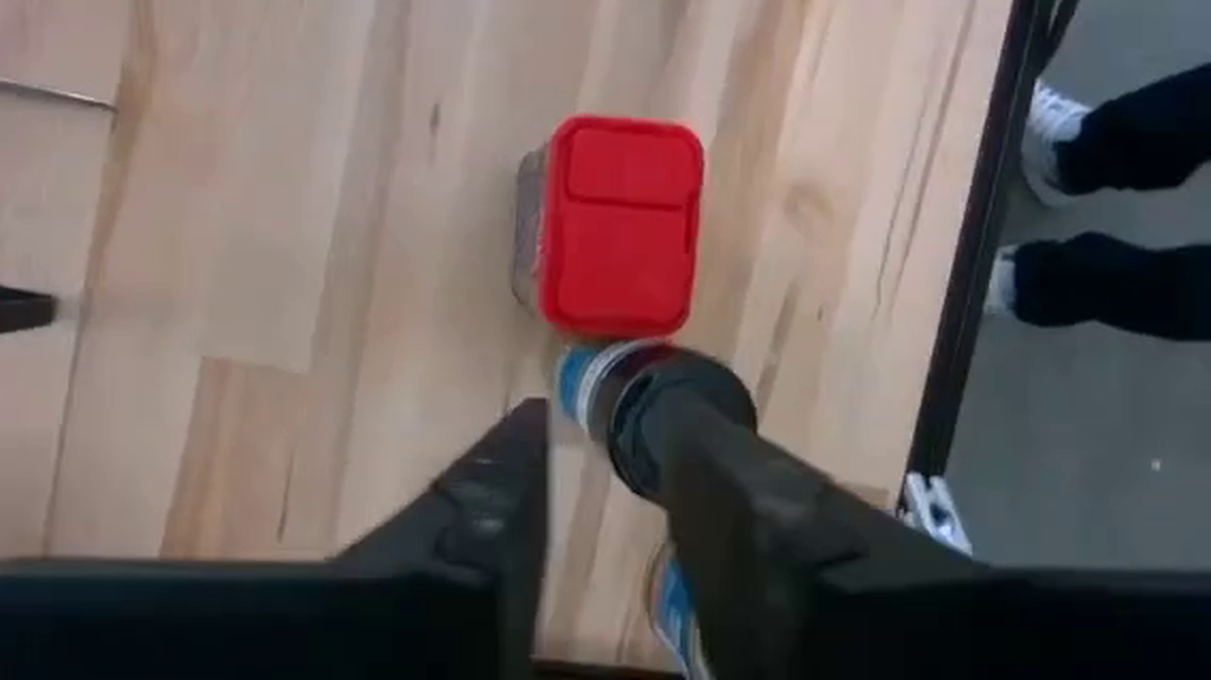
Operator: Looking at the picture, what's the actual width of the red lid in cm?
Robot: My estimate is 4.7 cm.
Operator: How far from the camera would you say the red lid is in cm?
Robot: 20.6 cm, roughly.
